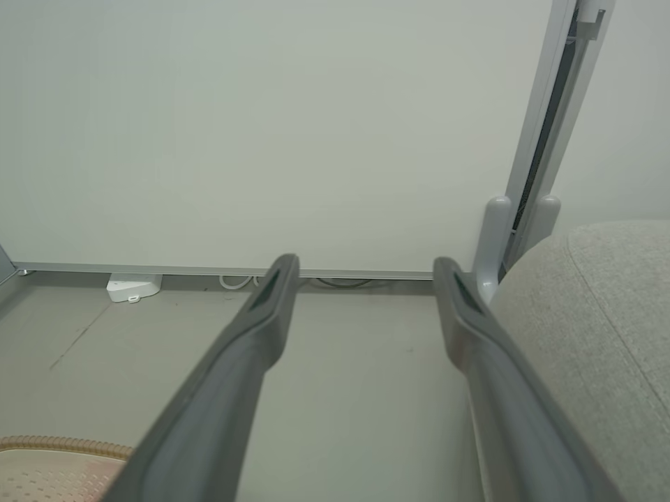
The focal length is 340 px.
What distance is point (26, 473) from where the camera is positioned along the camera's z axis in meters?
0.354

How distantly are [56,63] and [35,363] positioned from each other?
0.484 metres

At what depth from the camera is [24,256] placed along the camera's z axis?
705 mm

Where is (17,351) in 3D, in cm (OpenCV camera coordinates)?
(-56.1, 17.7, 63.0)

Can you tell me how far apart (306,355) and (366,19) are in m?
0.508

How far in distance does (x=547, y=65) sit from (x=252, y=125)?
0.412 m

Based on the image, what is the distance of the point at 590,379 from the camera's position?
7.40 inches

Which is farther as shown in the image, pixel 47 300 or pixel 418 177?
pixel 47 300

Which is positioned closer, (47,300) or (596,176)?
(596,176)

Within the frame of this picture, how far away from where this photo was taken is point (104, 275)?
31.64 inches

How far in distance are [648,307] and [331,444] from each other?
0.415m

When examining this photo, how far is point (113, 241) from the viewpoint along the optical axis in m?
0.659

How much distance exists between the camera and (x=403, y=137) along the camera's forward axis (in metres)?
0.490

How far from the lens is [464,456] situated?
1.455ft

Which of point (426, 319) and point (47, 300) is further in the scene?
point (47, 300)

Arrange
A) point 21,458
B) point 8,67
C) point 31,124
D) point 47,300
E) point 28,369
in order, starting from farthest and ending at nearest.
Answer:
point 47,300 > point 28,369 > point 31,124 > point 8,67 > point 21,458

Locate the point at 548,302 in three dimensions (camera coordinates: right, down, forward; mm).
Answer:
(166, 41, 249)

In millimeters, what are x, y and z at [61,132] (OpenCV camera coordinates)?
(-414, -180, 541)

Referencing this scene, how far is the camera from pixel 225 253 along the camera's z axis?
0.650 m

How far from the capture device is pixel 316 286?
2.419 feet

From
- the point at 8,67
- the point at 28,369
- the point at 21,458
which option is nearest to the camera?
the point at 21,458

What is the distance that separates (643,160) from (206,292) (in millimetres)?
822

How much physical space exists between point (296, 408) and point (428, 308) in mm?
312
